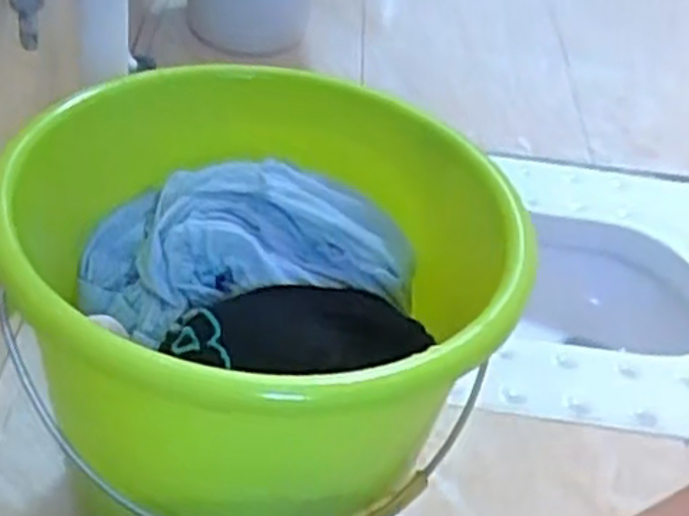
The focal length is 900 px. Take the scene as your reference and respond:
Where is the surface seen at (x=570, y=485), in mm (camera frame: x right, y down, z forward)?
(191, 194, 796)

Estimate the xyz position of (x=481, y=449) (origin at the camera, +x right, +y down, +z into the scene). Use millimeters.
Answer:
(117, 166, 798)

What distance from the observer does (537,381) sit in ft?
2.899

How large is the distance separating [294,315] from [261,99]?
0.164 metres

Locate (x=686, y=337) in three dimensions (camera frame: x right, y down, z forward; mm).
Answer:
(400, 93, 1112)

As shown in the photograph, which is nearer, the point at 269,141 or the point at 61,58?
the point at 269,141

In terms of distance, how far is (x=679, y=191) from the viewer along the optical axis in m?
1.177

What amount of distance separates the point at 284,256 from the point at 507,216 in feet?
0.532

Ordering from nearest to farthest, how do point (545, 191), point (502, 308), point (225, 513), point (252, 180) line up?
point (502, 308) → point (225, 513) → point (252, 180) → point (545, 191)

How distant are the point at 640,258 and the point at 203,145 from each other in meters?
0.656

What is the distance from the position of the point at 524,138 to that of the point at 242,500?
0.784 meters

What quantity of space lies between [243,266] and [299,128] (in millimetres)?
106

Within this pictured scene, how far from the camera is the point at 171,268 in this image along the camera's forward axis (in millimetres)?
602

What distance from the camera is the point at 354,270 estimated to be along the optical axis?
619 mm

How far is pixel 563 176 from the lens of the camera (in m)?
1.158

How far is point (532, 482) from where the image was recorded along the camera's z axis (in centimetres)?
78.6

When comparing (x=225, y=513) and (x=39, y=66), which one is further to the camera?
(x=39, y=66)

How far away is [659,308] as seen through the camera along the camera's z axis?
3.642 ft

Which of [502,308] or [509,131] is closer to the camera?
[502,308]

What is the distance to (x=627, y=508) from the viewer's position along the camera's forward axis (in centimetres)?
78.7

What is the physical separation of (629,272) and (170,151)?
0.663 metres

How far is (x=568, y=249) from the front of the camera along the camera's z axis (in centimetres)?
111.0

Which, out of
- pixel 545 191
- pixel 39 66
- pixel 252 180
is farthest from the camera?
pixel 545 191
